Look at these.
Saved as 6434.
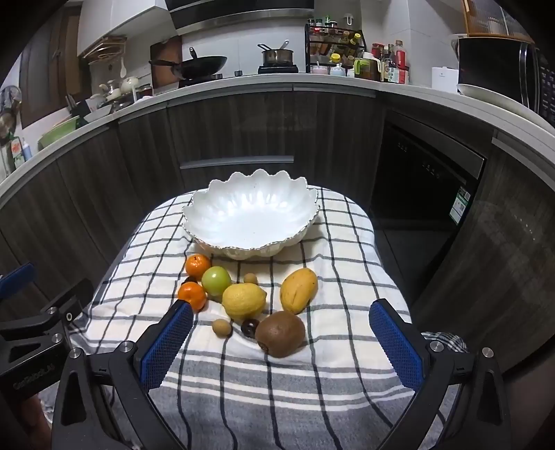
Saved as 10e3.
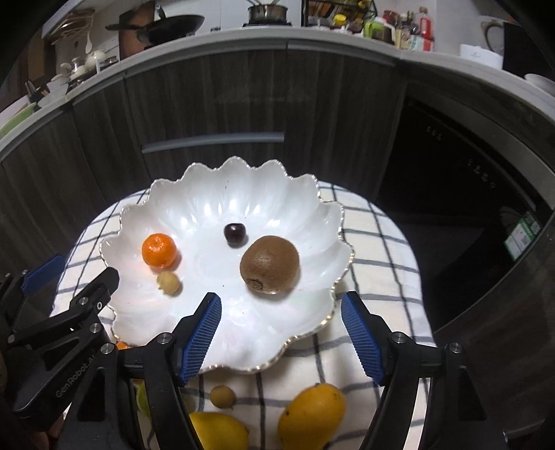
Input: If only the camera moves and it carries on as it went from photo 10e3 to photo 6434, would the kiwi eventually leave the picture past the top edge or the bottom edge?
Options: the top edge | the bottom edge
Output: the bottom edge
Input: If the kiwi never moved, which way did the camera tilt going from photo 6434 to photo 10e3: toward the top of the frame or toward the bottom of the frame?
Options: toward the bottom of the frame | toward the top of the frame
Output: toward the bottom of the frame
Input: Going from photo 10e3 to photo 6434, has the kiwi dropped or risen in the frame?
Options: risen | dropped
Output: dropped
